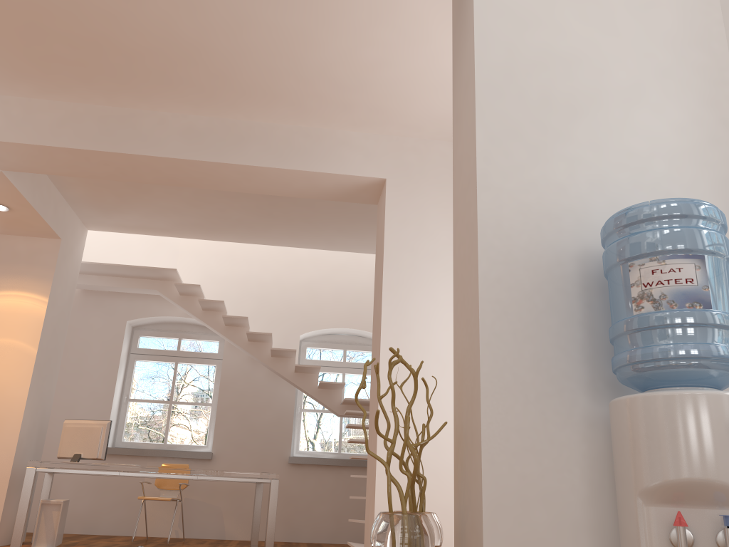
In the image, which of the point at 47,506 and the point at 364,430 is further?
the point at 47,506

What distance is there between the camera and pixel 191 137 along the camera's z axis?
498 cm

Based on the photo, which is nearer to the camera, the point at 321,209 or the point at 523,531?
the point at 523,531

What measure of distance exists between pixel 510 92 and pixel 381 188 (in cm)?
277

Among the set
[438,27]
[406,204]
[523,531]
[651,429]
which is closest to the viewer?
[651,429]

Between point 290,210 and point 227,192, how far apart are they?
2.30ft

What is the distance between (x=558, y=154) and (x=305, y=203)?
4.30 m

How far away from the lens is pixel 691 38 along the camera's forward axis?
106 inches

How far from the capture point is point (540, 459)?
6.70 ft

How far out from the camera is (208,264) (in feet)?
28.7

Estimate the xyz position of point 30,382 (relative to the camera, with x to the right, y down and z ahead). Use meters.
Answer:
(-3.26, 1.07, 6.16)

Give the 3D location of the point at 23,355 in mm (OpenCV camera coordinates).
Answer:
(-3371, 812, 6234)

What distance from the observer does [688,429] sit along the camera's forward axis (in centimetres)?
168

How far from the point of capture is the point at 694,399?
1702mm

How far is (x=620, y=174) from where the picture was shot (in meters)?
2.43

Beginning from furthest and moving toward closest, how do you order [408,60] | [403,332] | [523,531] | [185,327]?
[185,327], [403,332], [408,60], [523,531]

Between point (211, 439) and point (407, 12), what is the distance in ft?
20.6

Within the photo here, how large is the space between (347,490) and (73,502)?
10.8ft

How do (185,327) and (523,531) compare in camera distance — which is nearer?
(523,531)

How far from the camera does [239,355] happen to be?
840 cm

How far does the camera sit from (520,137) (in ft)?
7.98

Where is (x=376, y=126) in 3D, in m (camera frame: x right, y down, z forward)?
(0.10, -1.18, 5.09)

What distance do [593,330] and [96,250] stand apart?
784cm
